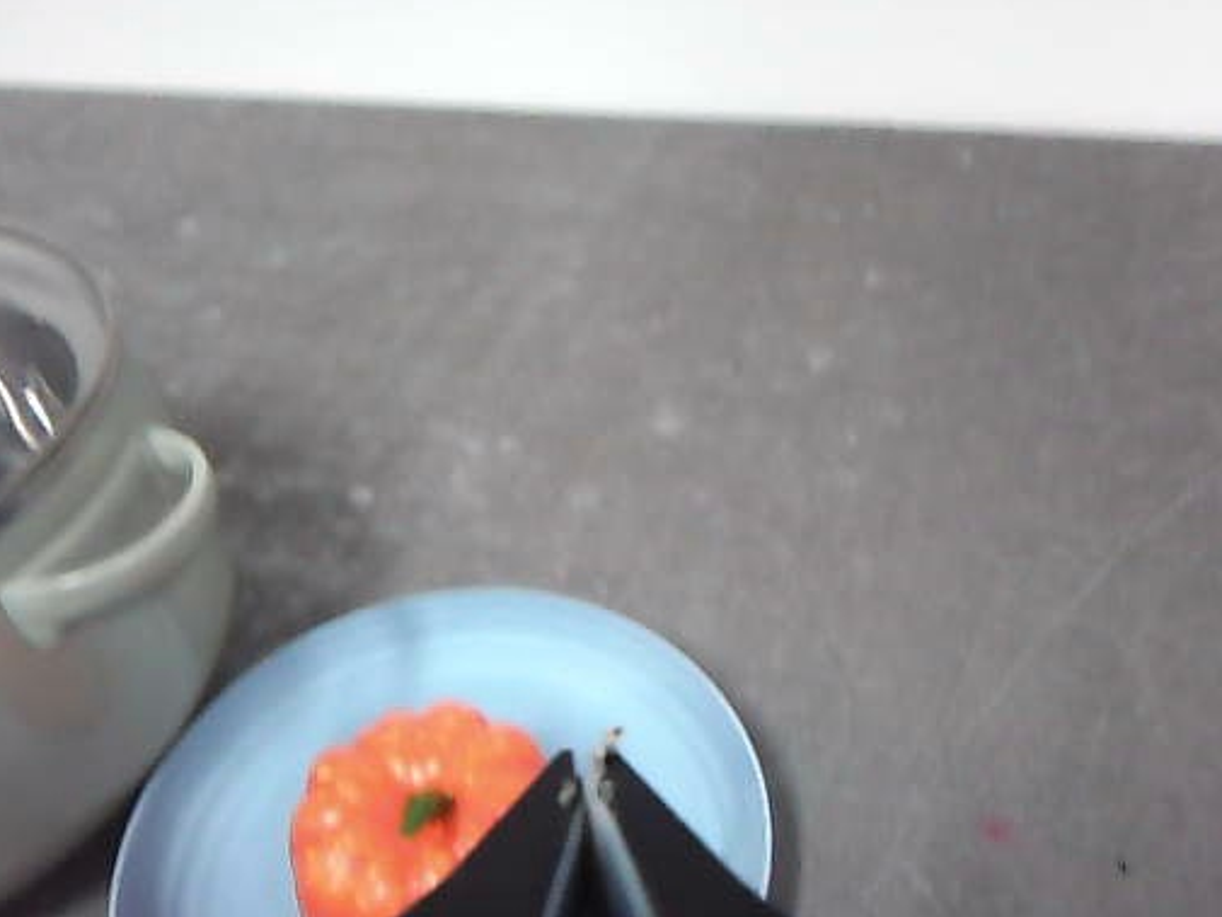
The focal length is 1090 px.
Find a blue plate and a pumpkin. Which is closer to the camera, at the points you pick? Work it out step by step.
Blue plate: pixel (555, 666), depth ≈ 39.9 cm
Pumpkin: pixel (405, 799), depth ≈ 30.6 cm
Compare the depths: 30.6 < 39.9
Closer: pumpkin
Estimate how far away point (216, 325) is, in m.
0.599
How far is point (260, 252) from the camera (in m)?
0.654
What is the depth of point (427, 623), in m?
0.405
